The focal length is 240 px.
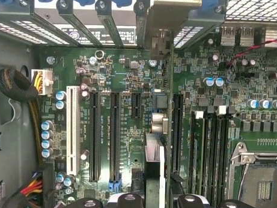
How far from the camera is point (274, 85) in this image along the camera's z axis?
0.772 ft

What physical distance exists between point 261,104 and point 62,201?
22.5 centimetres

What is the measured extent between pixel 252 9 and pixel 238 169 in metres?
0.16

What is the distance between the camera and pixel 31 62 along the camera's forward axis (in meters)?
0.23

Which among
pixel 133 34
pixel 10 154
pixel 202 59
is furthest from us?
pixel 202 59

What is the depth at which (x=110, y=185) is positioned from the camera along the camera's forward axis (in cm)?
23.5

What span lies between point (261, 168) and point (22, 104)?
0.24m

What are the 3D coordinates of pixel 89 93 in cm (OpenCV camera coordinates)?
(-4.7, -1.0, 23.2)

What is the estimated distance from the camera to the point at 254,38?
21.9cm

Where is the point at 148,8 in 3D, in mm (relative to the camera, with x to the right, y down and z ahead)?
(5, -49, 122)

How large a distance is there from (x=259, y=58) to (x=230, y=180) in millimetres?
127

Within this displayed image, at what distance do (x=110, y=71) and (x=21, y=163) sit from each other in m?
0.12

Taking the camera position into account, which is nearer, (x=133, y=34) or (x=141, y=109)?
(x=133, y=34)

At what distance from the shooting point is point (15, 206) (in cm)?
18.4

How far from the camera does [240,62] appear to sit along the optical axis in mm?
225

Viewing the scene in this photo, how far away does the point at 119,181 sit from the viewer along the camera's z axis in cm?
24.0

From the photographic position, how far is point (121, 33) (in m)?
0.17

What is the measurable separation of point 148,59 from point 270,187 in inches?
7.25

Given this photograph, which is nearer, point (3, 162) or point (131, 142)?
point (3, 162)

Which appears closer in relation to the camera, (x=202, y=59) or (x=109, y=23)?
(x=109, y=23)

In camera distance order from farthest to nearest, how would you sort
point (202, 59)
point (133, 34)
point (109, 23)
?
point (202, 59)
point (133, 34)
point (109, 23)

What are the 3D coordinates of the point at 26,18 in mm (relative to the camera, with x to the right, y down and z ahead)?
(-63, -48, 134)

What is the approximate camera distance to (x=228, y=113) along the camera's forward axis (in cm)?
22.1
